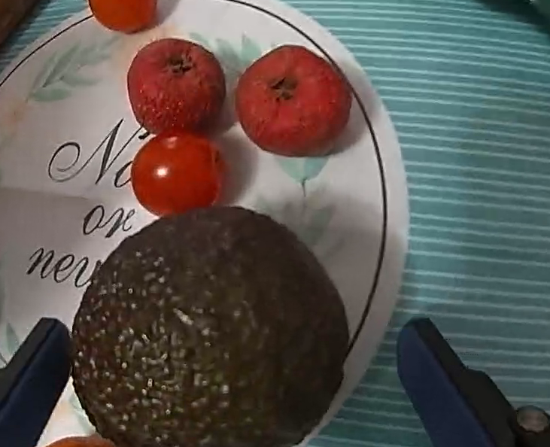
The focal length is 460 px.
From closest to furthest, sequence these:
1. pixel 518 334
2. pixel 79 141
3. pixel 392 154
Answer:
1. pixel 518 334
2. pixel 392 154
3. pixel 79 141

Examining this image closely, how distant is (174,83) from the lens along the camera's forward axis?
13.2 centimetres

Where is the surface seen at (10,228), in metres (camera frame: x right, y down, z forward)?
(-0.104, 0.003, 0.161)

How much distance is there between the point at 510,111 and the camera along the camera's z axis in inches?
5.28

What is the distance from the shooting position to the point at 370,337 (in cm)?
12.6

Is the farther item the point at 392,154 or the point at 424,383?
the point at 392,154

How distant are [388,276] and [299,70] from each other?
0.063 m

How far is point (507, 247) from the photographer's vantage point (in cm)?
12.4

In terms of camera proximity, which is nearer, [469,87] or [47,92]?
[469,87]

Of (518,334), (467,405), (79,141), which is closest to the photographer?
(467,405)

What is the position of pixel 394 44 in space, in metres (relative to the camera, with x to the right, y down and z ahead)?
(0.043, -0.062, 0.149)

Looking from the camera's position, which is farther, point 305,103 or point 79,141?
point 79,141

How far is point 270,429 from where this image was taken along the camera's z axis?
0.086 metres

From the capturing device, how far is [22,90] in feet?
0.592

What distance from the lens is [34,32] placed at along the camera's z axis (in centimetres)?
19.1

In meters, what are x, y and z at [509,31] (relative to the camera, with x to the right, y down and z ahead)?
(0.087, -0.067, 0.141)

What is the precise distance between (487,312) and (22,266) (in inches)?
6.32

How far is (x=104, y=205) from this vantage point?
0.507ft

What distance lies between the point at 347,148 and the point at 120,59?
0.101 m

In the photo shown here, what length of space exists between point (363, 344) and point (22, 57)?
19.6cm

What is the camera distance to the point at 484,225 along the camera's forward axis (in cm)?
12.7

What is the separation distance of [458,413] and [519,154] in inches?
3.38

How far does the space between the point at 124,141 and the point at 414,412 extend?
133 millimetres
